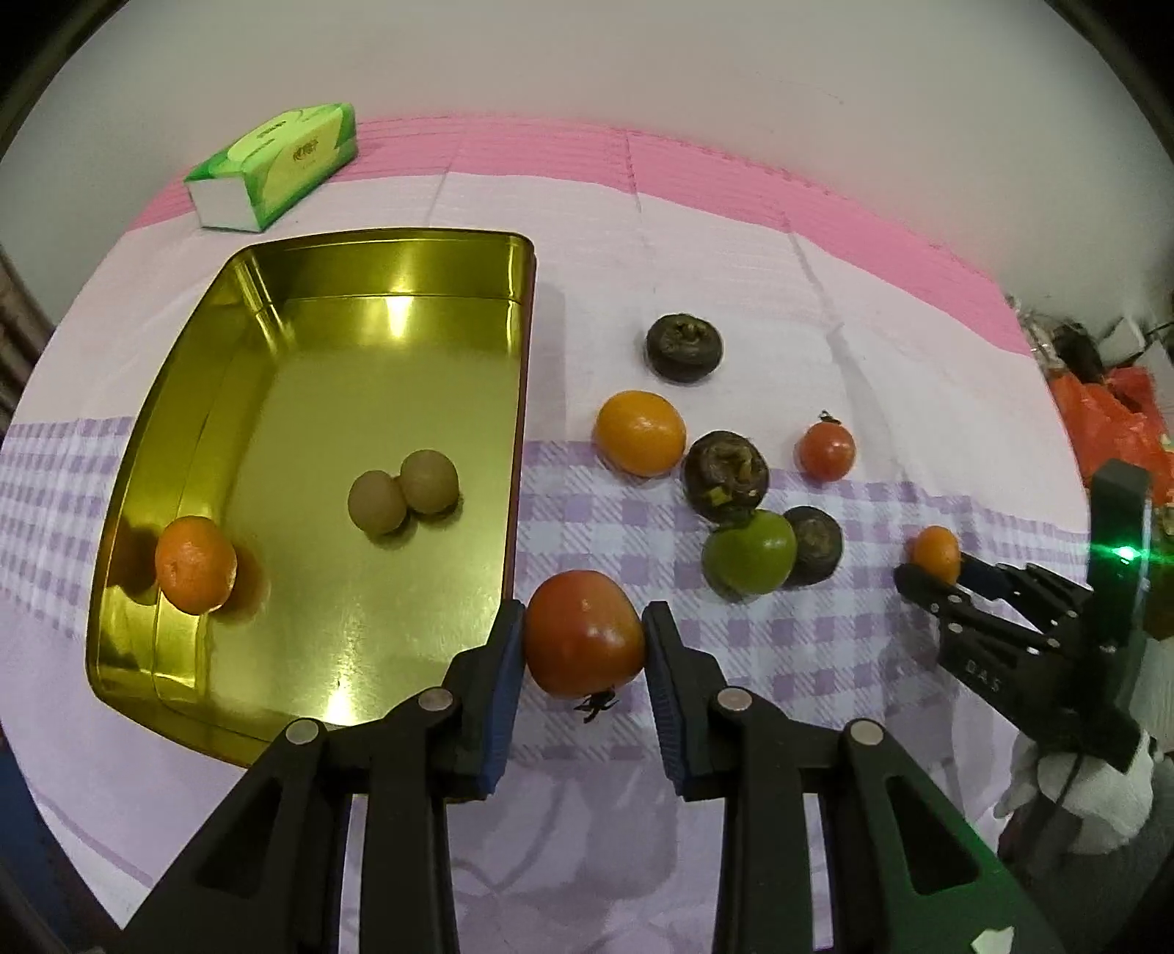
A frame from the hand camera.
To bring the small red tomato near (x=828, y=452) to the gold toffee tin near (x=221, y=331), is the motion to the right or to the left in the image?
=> Left
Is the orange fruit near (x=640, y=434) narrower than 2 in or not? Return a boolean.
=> True
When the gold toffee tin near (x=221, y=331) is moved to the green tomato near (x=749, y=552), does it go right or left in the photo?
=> Right
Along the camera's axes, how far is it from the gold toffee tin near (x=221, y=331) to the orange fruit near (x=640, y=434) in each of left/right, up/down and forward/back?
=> 8.7 in right, then 2.5 in down, then 0.4 in forward
